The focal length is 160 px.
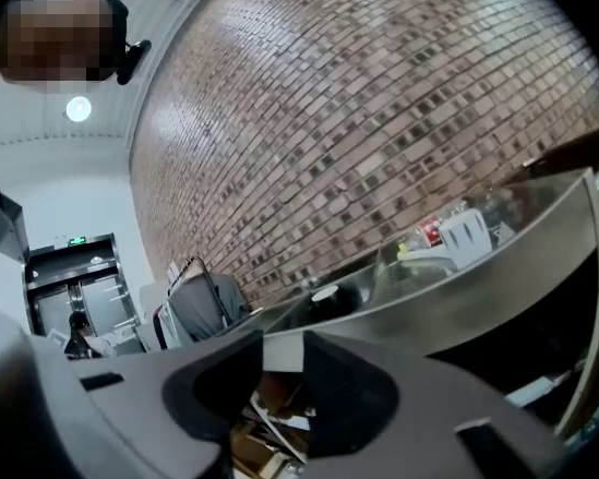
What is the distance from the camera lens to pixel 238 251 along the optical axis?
3.216ft

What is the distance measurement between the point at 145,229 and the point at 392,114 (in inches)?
133.06

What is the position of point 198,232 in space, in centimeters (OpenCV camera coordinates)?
(-82.6, -6.0, 118.9)

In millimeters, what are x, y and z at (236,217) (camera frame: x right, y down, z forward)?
(-379, -135, 937)

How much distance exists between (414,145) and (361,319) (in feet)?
2.055

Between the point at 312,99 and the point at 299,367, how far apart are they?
0.912 metres

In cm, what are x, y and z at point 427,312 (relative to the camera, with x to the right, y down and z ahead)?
(13.0, 7.1, 13.6)

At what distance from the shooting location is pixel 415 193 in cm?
51.8

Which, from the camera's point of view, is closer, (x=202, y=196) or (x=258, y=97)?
(x=258, y=97)

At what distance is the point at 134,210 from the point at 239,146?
3.475m

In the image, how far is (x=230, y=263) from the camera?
3.403 feet

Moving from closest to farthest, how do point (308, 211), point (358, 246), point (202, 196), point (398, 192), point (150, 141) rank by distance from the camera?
point (398, 192)
point (358, 246)
point (308, 211)
point (202, 196)
point (150, 141)

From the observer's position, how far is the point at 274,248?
2.751 ft

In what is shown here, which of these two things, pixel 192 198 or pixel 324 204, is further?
pixel 192 198

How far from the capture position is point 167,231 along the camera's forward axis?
5.111ft

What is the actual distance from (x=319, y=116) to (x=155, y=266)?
303.4 cm

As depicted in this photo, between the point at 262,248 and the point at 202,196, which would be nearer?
the point at 262,248

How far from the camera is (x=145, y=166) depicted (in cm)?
179.3

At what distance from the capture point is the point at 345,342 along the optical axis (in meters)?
0.076

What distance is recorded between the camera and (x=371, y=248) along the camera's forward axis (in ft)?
2.030

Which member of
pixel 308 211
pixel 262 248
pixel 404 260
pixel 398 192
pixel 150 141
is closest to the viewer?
pixel 404 260

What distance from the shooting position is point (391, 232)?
57.8cm

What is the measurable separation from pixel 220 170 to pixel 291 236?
25.64 inches
